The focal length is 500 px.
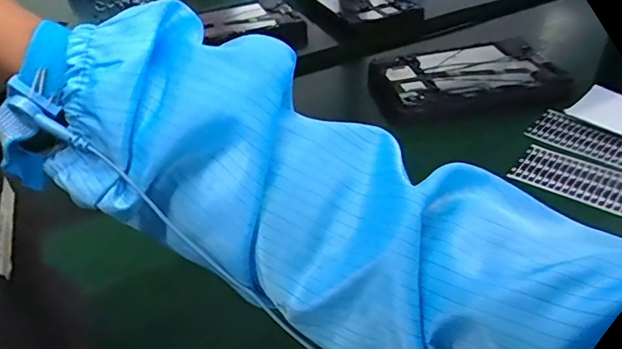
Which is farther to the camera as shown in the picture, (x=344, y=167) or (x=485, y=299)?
(x=344, y=167)

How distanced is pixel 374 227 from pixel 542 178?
0.41 m

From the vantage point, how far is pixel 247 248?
0.22m

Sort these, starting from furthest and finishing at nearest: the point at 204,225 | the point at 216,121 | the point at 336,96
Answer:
the point at 336,96 > the point at 204,225 > the point at 216,121

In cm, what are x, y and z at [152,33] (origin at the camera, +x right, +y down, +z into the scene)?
(-7.0, -6.2, 21.9)

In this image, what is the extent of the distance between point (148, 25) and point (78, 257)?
214mm

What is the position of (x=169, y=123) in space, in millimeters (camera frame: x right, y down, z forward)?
(-58, -21, 204)

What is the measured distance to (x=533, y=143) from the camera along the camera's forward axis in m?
0.60

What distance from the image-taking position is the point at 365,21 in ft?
3.25

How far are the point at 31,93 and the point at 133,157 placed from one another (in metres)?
0.05

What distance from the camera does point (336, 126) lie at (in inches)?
9.23

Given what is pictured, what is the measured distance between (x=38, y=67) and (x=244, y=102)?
0.09 metres

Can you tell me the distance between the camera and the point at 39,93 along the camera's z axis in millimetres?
218

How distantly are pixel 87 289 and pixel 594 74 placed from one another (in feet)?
2.21

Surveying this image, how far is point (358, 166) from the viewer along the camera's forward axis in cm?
23.2

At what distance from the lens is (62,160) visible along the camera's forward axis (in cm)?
23.0

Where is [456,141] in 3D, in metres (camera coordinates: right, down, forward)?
(0.187, -0.042, 0.636)

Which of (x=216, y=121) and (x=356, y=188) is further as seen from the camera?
(x=356, y=188)

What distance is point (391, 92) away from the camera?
684mm

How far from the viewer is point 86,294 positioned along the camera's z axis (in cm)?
36.4

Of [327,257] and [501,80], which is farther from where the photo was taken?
[501,80]

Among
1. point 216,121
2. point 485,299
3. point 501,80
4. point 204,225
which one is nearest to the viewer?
point 485,299

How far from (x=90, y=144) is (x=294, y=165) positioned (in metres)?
0.09
